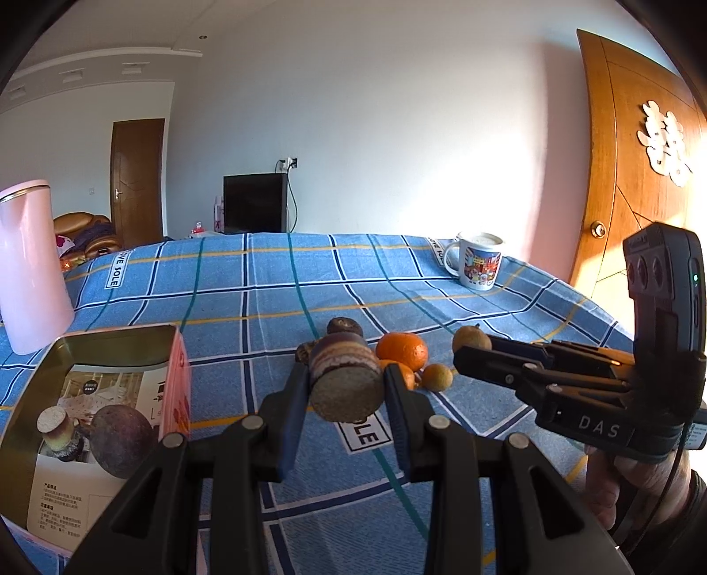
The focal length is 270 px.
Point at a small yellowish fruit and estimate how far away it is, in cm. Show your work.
Pixel: (438, 377)
Opposite edges: (431, 392), (441, 363)
Size in the image = √((441 - 431)² + (392 - 363)²) = 31 px
Physical size ≈ 2.6 cm
Distance from the camera = focal length · physical size / size in the image = 270 · 2.6 / 31 = 22.6 cm
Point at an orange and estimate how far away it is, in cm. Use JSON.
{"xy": [402, 350], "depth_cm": 22.6}
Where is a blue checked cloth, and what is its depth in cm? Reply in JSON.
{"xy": [274, 283], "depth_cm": 39.5}
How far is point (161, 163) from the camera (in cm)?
308.5
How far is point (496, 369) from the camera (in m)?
0.126
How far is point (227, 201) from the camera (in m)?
1.916
